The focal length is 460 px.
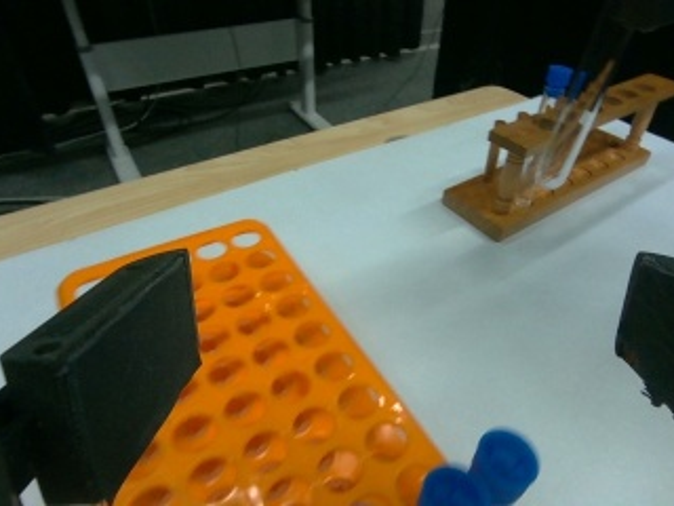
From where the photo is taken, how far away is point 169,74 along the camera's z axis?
1637 mm

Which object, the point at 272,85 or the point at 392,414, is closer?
the point at 392,414

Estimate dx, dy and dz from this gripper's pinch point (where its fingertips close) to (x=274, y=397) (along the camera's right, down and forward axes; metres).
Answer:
(-0.044, 0.058, 0.096)

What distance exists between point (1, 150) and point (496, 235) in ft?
6.062

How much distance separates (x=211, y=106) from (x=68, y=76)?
0.549m

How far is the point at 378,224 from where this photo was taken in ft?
1.268

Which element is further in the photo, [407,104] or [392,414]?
[407,104]

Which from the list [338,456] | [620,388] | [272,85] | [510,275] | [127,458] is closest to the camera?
[127,458]

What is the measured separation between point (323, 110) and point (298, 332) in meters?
1.954

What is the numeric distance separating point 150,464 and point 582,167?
433 millimetres

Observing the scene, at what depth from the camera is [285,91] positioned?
220.5 centimetres

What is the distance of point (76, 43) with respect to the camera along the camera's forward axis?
1.403 m

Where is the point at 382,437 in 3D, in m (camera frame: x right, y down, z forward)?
(0.020, 0.079, 0.195)

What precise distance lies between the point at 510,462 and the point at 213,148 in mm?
1796

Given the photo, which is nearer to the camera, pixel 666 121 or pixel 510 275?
pixel 510 275

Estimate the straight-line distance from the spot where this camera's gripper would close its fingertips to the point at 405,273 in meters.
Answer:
0.231

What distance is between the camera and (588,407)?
0.255 metres

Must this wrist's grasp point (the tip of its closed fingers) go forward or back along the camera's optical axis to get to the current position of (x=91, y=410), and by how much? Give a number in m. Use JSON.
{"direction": "back", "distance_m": 0.049}

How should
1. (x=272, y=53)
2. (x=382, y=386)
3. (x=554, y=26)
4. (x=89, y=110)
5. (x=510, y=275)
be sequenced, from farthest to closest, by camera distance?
(x=89, y=110) → (x=272, y=53) → (x=554, y=26) → (x=510, y=275) → (x=382, y=386)

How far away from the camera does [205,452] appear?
7.45 inches

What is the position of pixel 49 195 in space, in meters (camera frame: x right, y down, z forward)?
(-0.942, -0.190, 1.553)

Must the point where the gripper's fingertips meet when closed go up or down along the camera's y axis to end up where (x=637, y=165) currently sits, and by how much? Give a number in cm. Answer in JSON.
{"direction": "up", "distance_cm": 9.9}

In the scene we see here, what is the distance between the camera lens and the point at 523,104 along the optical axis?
595 millimetres

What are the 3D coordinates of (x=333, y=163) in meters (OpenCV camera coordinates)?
(-0.003, -0.090, 0.463)

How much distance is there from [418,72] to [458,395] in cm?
247.1

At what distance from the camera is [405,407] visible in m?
0.203

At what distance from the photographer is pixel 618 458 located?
0.761 ft
